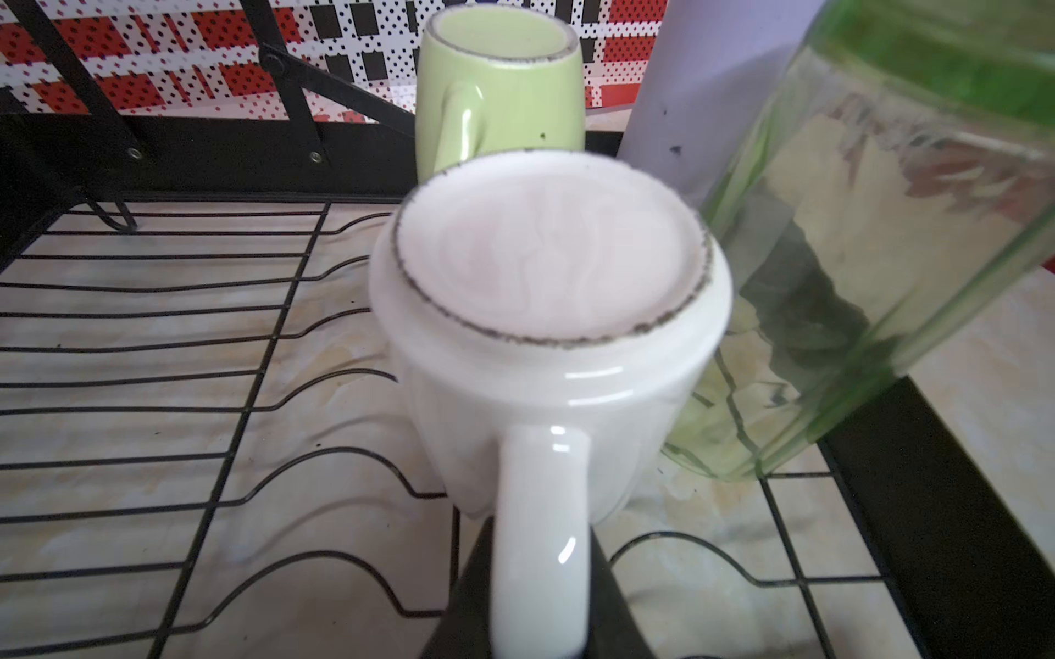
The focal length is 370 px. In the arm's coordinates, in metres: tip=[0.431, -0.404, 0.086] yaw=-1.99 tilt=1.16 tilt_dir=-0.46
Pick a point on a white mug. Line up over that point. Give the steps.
White mug: at (548, 342)
Spot straight below the gripper: (533, 535)
Gap right in the image ≈ -0.004 m
Gap up in the image ≈ 0.015 m
Image right, in the arm's axes = (cos(yaw), sin(yaw)) = (cos(-1.99), sin(-1.99)) = (-0.407, -0.913)
Image up, in the arm's axes = (-sin(yaw), cos(yaw)) = (0.913, -0.407)
Move = gap right × image right + gap up × image up = -0.004 × (-0.407, -0.913) + 0.015 × (0.913, -0.407) = (0.015, -0.002) m
Target = tip + move = (0.431, -0.404) + (0.015, -0.002) = (0.446, -0.406) m
Distance to move = √(0.015² + (-0.002)²) = 0.015 m
Lined up already (within 0.02 m)? 0.015 < 0.02, so yes
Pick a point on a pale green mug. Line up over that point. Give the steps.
Pale green mug: at (501, 96)
Spot straight below the gripper: (533, 535)
Gap right in the image ≈ -0.016 m
Gap up in the image ≈ 0.113 m
Image right, in the arm's axes = (cos(yaw), sin(yaw)) = (cos(-1.99), sin(-1.99)) = (-0.407, -0.913)
Image up, in the arm's axes = (-sin(yaw), cos(yaw)) = (0.913, -0.407)
Move = gap right × image right + gap up × image up = -0.016 × (-0.407, -0.913) + 0.113 × (0.913, -0.407) = (0.110, -0.031) m
Target = tip + move = (0.431, -0.404) + (0.110, -0.031) = (0.541, -0.435) m
Distance to move = √(0.110² + (-0.031)²) = 0.114 m
Lined up already (within 0.02 m)? 0.114 ≥ 0.02, so no
